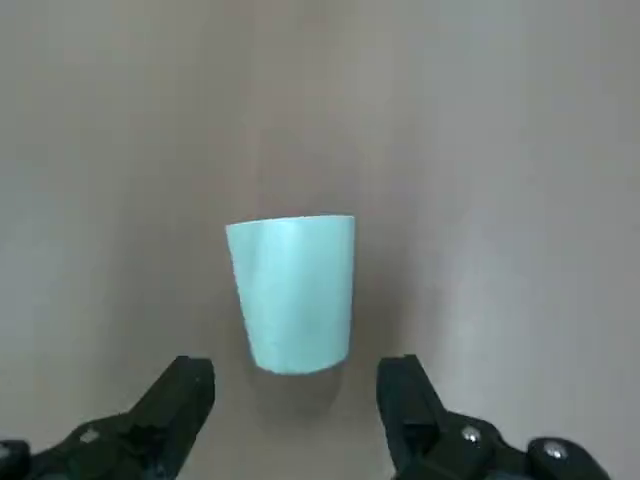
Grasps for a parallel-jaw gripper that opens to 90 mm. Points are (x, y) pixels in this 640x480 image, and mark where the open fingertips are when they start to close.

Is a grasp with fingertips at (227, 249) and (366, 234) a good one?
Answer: Yes

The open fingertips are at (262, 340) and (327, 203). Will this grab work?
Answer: No

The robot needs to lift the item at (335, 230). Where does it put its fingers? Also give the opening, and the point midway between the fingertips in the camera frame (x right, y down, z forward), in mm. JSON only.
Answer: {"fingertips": [[228, 297], [368, 281]], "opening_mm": 83, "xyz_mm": [-15, 26, 223]}

